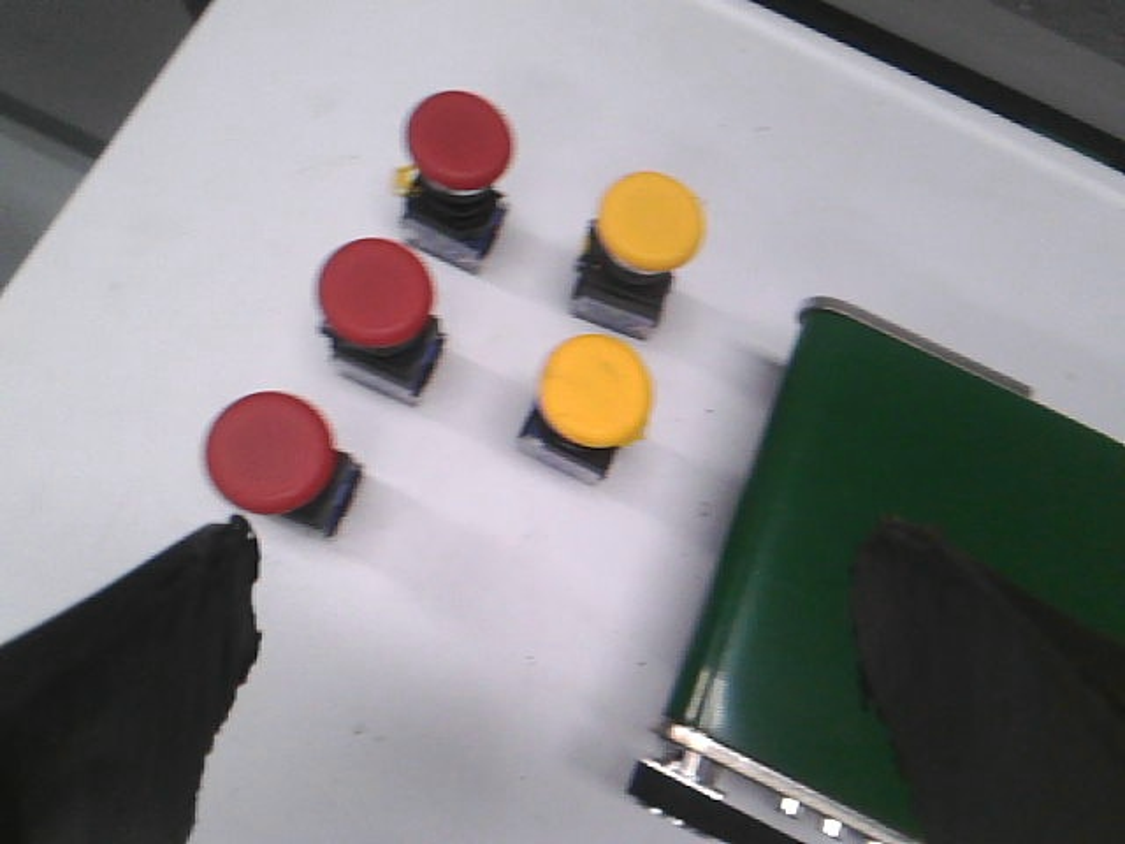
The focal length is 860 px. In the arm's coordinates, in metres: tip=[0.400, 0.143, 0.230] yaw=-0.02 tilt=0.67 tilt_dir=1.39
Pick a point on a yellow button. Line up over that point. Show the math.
Yellow button: at (595, 387)
Spot straight below the gripper: (467, 645)
Error right in the picture ≈ 0.033 m
Error up in the picture ≈ 0.082 m
Picture right, in the arm's axes = (cos(yaw), sin(yaw)) = (cos(-0.02), sin(-0.02)) = (1.000, -0.020)
Picture up, in the arm's axes = (-sin(yaw), cos(yaw)) = (0.020, 1.000)
Move = error right × picture right + error up × picture up = 0.033 × (1.000, -0.020) + 0.082 × (0.020, 1.000) = (0.035, 0.081) m
Target = tip + move = (0.400, 0.143) + (0.035, 0.081) = (0.435, 0.224) m
Length of the move = √(0.035² + 0.081²) = 0.088 m
Already lined up (within 0.02 m)? 0.088 ≥ 0.02, so no
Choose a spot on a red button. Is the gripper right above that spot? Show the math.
Red button: at (459, 136)
Spot straight below the gripper: (467, 645)
Error right in the picture ≈ -0.016 m
Error up in the picture ≈ 0.171 m
Picture right, in the arm's axes = (cos(yaw), sin(yaw)) = (cos(-0.02), sin(-0.02)) = (1.000, -0.020)
Picture up, in the arm's axes = (-sin(yaw), cos(yaw)) = (0.020, 1.000)
Move = error right × picture right + error up × picture up = -0.016 × (1.000, -0.020) + 0.171 × (0.020, 1.000) = (-0.013, 0.171) m
Target = tip + move = (0.400, 0.143) + (-0.013, 0.171) = (0.387, 0.314) m
Length of the move = √((-0.013)² + 0.171²) = 0.171 m
Lined up (within 0.02 m)? 0.171 ≥ 0.02, so no
